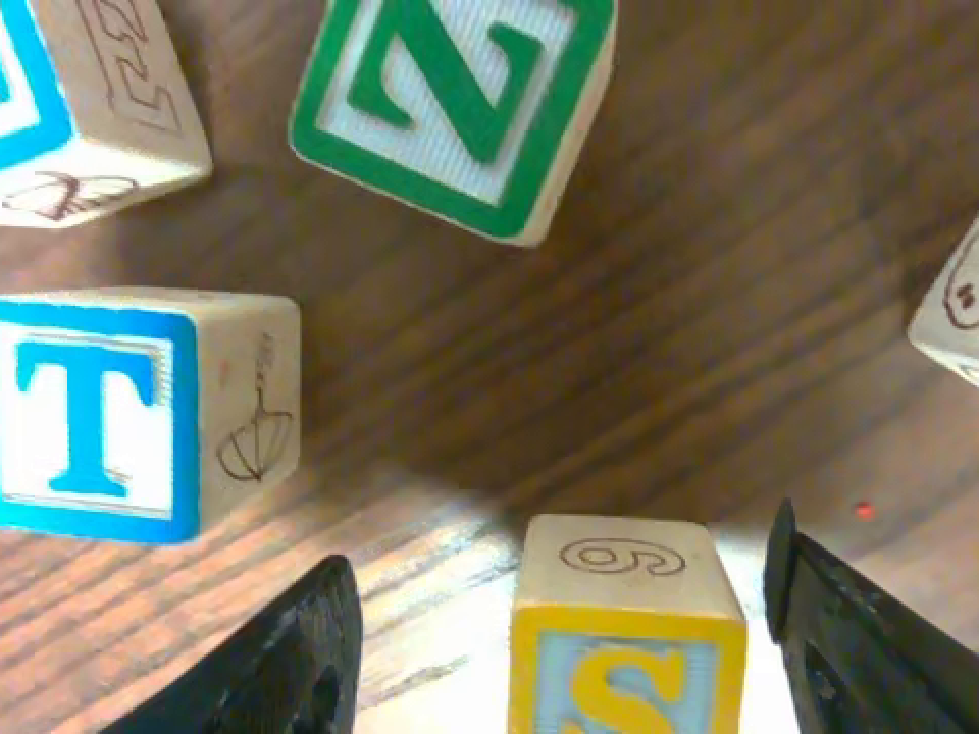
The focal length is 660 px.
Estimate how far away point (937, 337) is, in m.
0.09
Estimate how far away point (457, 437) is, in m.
0.11
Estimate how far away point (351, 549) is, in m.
0.11
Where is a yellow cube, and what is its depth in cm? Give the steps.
Pixel: (627, 614)
Edges: (512, 624), (745, 624)
Apparent span = 745 − 512 = 233 px
Actual span ≈ 2.9 cm
Depth = focal length × actual span ÷ apparent span = 660 × 2.9 ÷ 233 = 8.2 cm
